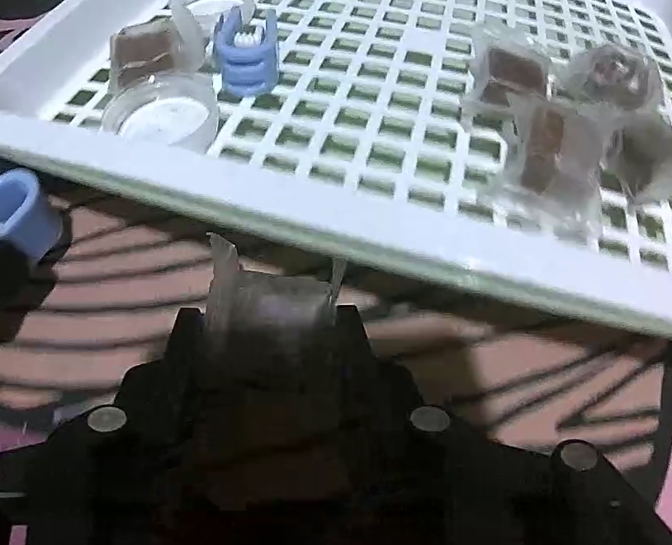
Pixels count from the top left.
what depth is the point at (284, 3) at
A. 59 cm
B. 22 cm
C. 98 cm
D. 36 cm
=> B.
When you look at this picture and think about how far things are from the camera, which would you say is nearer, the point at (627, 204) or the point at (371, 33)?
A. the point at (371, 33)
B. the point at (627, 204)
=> B.
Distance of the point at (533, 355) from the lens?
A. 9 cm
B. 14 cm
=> B.
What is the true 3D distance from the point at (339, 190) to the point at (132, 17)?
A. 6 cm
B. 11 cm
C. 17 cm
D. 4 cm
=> C.
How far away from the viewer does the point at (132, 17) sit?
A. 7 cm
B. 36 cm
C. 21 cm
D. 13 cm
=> C.
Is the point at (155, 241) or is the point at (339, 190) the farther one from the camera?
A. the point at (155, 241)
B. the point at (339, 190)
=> A.
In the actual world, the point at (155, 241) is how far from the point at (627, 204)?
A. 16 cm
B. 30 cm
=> A.
